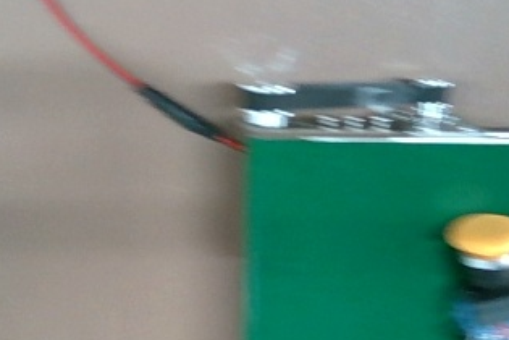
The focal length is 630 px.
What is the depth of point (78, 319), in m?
0.429
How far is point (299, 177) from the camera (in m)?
0.339
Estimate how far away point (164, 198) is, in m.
0.410
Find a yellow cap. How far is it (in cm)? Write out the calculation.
Position in the image: (485, 235)
Endpoints: (490, 214), (490, 258)
Apparent size = 258 - 214 = 44 px
Actual size ≈ 2.4 cm
Distance = focal length * actual size / apparent size = 630 * 2.4 / 44 = 34.4 cm
